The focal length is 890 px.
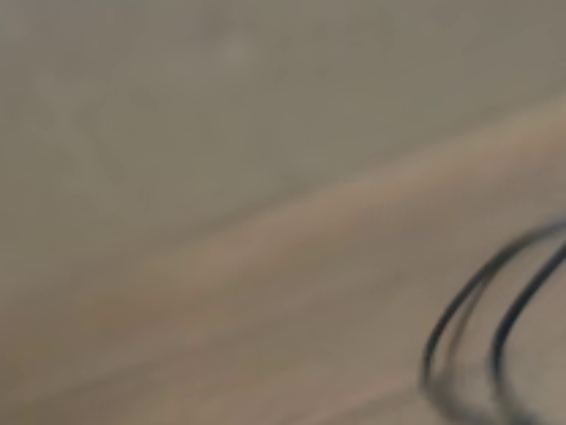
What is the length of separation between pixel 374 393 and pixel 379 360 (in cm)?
2.6

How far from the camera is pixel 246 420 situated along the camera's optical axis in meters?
0.441

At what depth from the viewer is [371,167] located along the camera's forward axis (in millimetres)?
637

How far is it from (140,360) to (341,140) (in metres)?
0.213

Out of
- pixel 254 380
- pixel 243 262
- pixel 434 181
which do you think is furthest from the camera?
pixel 243 262

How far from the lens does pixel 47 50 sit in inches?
25.51

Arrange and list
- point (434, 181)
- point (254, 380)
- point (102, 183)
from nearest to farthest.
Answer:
point (254, 380) → point (434, 181) → point (102, 183)

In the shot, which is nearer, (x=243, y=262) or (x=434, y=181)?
(x=434, y=181)

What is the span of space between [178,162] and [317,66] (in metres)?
0.129

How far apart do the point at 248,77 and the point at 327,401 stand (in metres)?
0.282

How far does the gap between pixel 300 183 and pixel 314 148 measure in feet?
0.101

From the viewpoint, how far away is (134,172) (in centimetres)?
68.0

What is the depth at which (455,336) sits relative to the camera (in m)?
0.415

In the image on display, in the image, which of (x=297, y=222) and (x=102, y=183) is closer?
(x=297, y=222)

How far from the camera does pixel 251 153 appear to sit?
65.6 centimetres

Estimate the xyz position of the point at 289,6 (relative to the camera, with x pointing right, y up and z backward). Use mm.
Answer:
(6, 133, -603)

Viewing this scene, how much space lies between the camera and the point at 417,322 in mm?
442

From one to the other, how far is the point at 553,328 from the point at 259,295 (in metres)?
0.211

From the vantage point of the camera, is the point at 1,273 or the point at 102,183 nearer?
the point at 102,183

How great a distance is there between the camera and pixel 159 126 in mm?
659

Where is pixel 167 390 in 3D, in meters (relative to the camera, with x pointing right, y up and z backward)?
(-0.066, -0.102, -0.503)

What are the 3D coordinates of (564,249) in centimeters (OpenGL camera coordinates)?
(14.1, -1.8, -43.4)

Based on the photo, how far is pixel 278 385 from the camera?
1.485 ft
